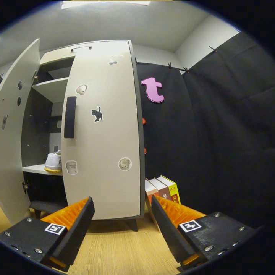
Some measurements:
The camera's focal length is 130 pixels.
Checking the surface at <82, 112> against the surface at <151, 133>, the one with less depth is the surface at <82, 112>.
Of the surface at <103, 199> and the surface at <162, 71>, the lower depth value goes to the surface at <103, 199>.
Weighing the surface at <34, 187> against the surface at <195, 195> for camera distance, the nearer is the surface at <34, 187>.
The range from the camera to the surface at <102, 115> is 15.4 in.
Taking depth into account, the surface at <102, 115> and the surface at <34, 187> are 20.9 in apart.
